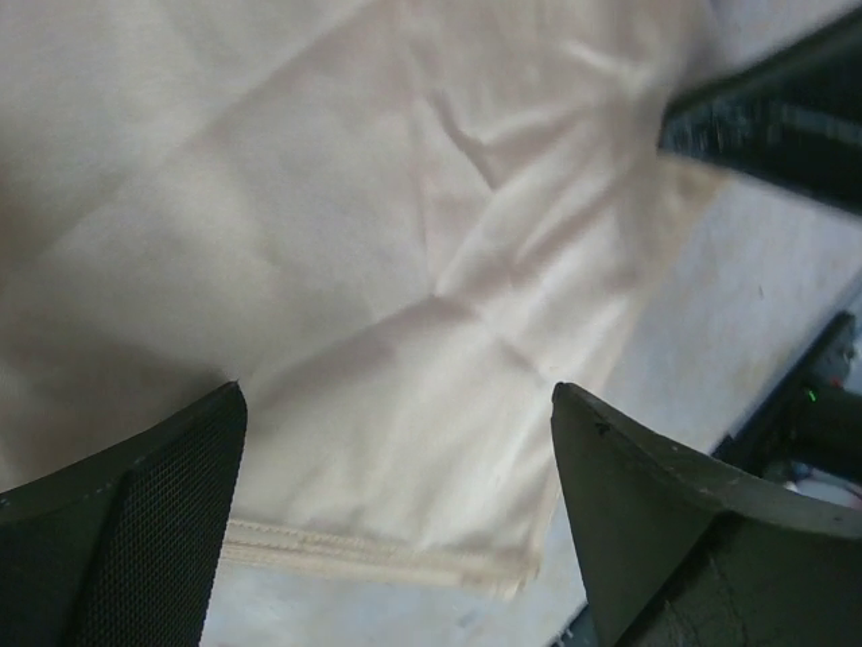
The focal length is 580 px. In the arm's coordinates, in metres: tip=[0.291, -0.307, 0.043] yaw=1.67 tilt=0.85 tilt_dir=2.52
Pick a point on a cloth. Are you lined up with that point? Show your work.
Cloth: pixel (334, 201)
Going straight down, the gripper lands at: (338, 368)
Error right in the image ≈ -0.001 m
Error up in the image ≈ 0.048 m
Image right, in the arm's axes = (cos(yaw), sin(yaw)) = (cos(1.67), sin(1.67)) = (-0.099, 0.995)
Image up, in the arm's axes = (-sin(yaw), cos(yaw)) = (-0.995, -0.099)
Move = error right · image right + error up · image up = -0.001 · (-0.099, 0.995) + 0.048 · (-0.995, -0.099) = (-0.048, -0.006) m
New position = tip + move = (0.291, -0.307) + (-0.048, -0.006) = (0.243, -0.313) m
Distance to move = √((-0.048)² + (-0.006)²) = 0.048 m
Lined up (within 0.02 m)? 0.048 ≥ 0.02, so no
